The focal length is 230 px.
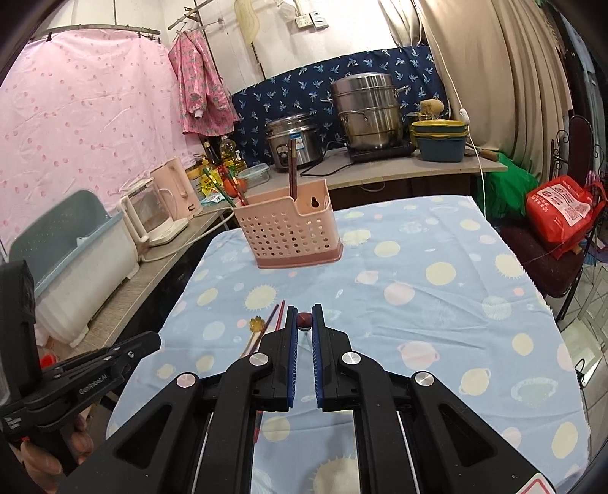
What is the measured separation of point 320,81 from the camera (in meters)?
1.009

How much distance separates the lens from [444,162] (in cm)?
71.3

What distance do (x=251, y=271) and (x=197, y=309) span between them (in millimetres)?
148

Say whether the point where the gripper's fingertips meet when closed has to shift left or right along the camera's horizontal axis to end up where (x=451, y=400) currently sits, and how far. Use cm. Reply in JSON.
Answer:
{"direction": "right", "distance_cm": 4.1}

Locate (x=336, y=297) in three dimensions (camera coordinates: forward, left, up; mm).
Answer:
(373, -50, -67)

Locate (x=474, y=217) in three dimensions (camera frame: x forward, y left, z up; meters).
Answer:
(0.437, -0.389, 0.088)

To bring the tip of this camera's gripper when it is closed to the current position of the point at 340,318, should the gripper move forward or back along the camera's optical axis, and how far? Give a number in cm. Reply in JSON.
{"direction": "forward", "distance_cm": 20.6}

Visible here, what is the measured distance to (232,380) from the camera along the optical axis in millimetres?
62

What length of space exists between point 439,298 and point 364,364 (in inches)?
11.41

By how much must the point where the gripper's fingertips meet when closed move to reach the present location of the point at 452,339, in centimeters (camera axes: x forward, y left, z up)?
(11.3, -18.3, -6.9)

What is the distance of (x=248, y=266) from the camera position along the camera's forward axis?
534 millimetres

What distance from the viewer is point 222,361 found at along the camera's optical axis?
0.322 meters

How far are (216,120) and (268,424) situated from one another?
143.1 cm

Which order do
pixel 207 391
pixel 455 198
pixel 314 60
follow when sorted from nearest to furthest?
pixel 207 391
pixel 455 198
pixel 314 60

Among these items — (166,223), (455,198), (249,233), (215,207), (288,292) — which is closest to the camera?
(288,292)

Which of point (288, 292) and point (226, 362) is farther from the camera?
point (288, 292)

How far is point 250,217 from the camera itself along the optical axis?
0.447 metres

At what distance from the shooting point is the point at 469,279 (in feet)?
0.998

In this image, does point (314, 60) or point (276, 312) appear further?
point (314, 60)

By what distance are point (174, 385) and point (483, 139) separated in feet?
4.594

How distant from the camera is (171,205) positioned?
0.767 metres

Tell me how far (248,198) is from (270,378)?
1.512 feet

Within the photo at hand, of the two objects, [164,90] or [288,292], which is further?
[164,90]

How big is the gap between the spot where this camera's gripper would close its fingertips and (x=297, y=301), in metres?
0.266

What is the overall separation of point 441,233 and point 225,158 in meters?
1.082

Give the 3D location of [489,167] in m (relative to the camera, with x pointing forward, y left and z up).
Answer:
(0.599, -0.649, 0.310)

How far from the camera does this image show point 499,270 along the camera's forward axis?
29.3 cm
